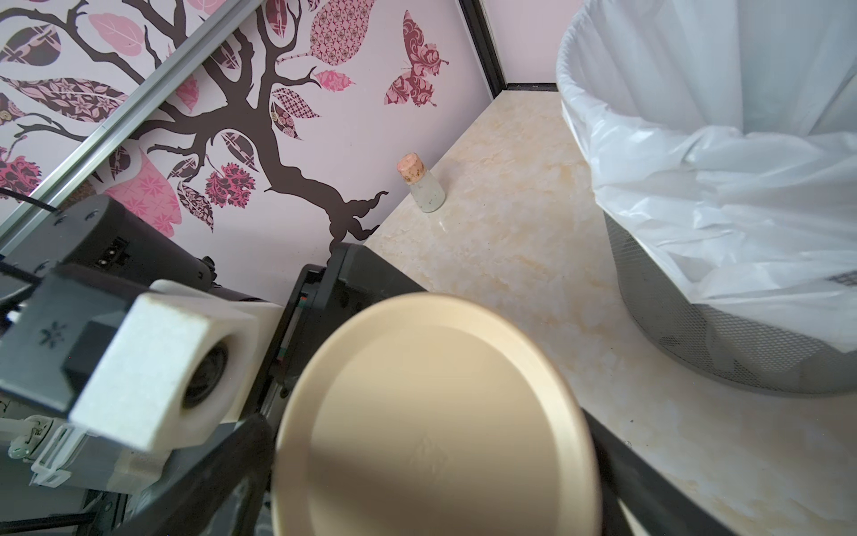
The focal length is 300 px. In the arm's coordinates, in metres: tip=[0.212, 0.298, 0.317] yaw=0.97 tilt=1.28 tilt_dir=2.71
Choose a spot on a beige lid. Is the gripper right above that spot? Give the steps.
Beige lid: at (406, 380)
Going straight down, the gripper lands at: (578, 526)
Gap right in the image ≈ 0.007 m (as if seen from straight overhead; perspective puts the point's pixel left of the landing spot)
Gap up in the image ≈ 0.006 m
Image right, in the arm's axes = (cos(yaw), sin(yaw)) = (cos(0.97), sin(0.97)) = (0.565, 0.825)
Image up, in the arm's axes = (-sin(yaw), cos(yaw)) = (-0.825, 0.565)
Move = gap right × image right + gap up × image up = 0.007 × (0.565, 0.825) + 0.006 × (-0.825, 0.565) = (-0.001, 0.009) m
New position = tip + move = (0.212, 0.298) + (-0.001, 0.009) = (0.211, 0.307) m
Length of the move = √((-0.001)² + 0.009²) = 0.009 m
Lined up (within 0.02 m)? 0.009 < 0.02, so yes
